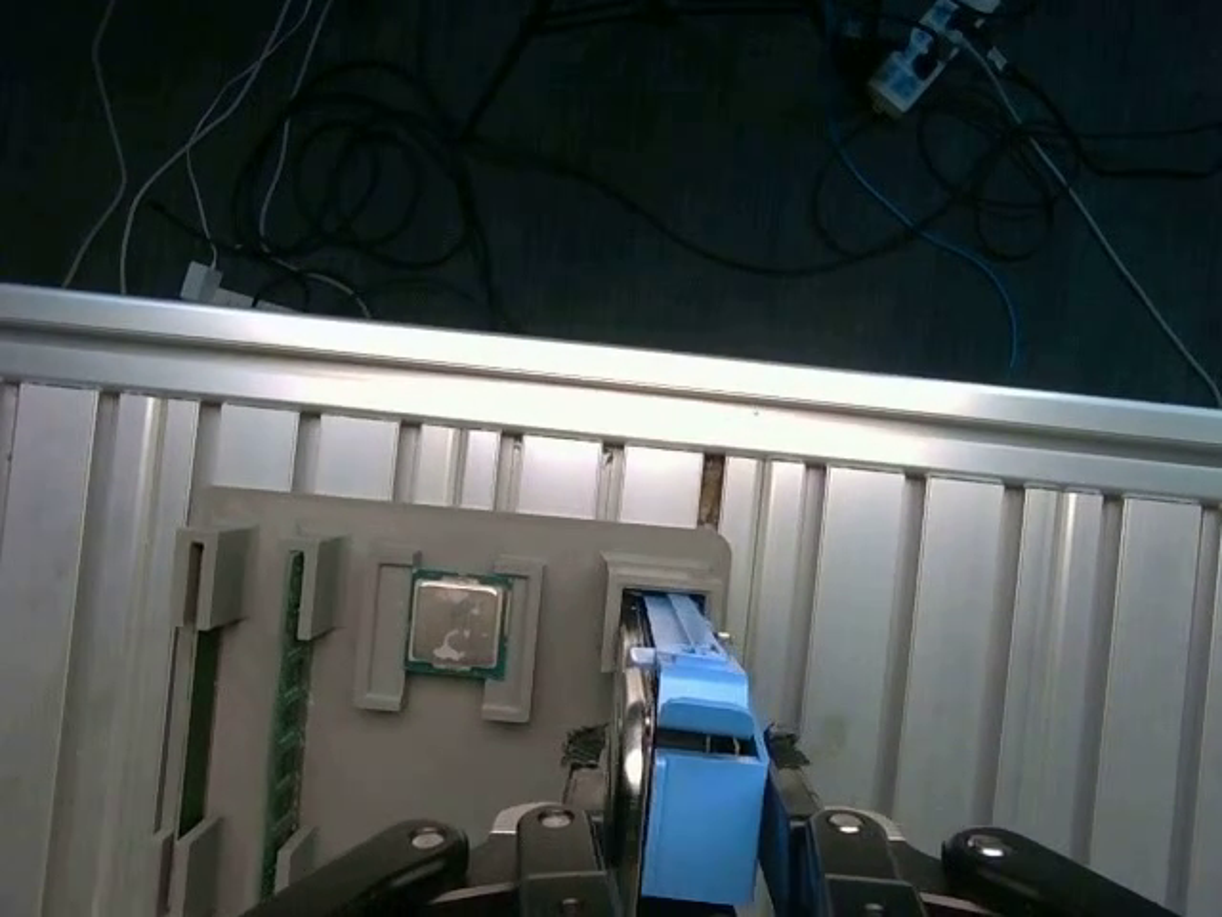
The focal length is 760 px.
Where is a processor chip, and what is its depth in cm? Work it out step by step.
Pixel: (455, 631)
Opposite edges: (453, 672), (462, 575)
Span in pixels = sqrt((462 - 453)**2 + (672 - 575)**2) = 97 px
Actual span ~ 3.6 cm
Depth = focal length * actual span / span in pixels = 760 * 3.6 / 97 = 28.2 cm
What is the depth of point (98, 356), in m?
0.294
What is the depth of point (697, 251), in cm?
112.1
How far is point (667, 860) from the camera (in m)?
0.133
